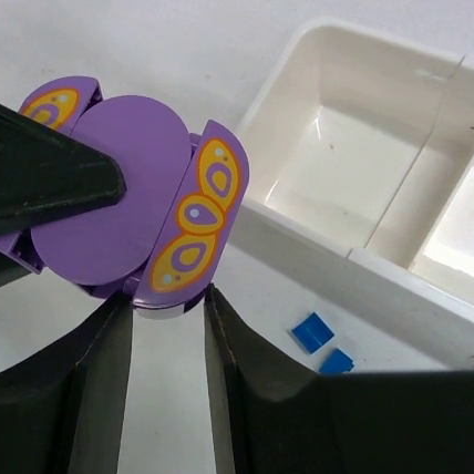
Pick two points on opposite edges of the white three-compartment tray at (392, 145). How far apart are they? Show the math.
Actual size ≈ 14.1 cm
Edges: (383, 331), (387, 35)
Size in the image = √((387 − 383)² + (331 − 35)²) = 296 px
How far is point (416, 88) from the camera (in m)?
0.205
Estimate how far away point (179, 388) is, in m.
0.250
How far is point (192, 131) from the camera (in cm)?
28.3
